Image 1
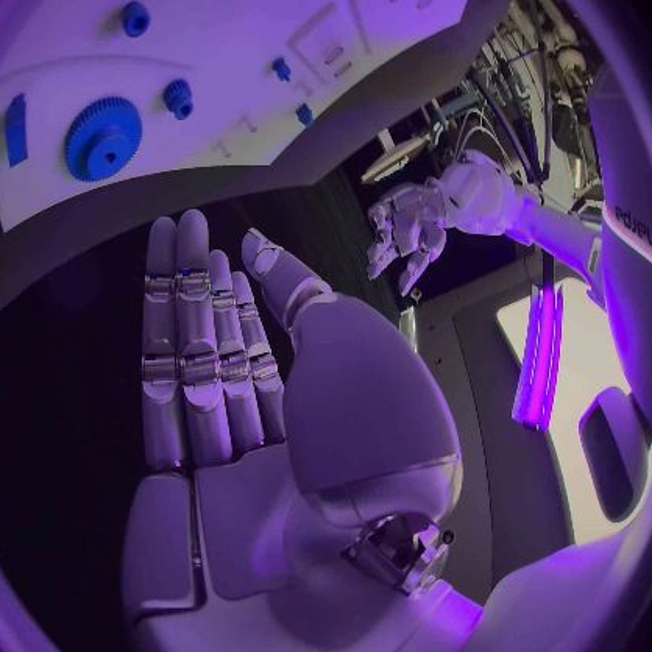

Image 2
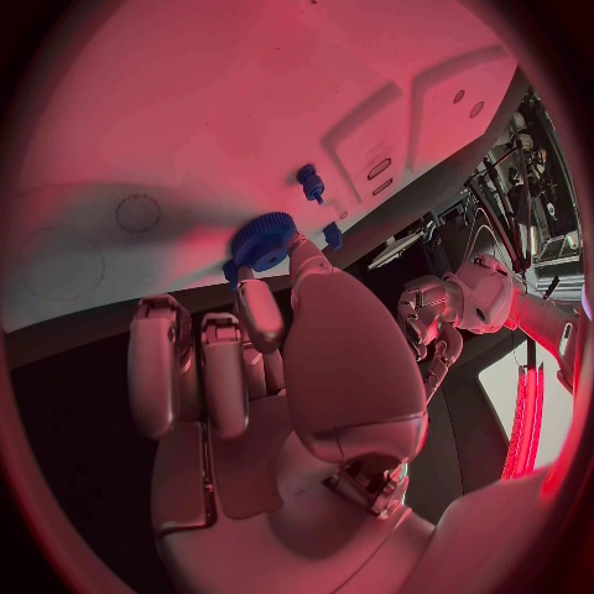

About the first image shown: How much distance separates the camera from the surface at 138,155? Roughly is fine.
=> The camera is 4 inches from the surface at 138,155.
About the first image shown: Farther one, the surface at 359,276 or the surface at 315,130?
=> The surface at 359,276 is farther.
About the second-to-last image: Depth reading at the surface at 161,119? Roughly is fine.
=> Approximately 4 inches.
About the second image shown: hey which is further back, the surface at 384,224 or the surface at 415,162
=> I'd go with the surface at 384,224.
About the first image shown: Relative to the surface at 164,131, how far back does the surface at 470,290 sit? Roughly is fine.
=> 91 inches.
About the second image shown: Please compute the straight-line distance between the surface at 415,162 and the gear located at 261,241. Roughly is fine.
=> I'd say 7 inches.
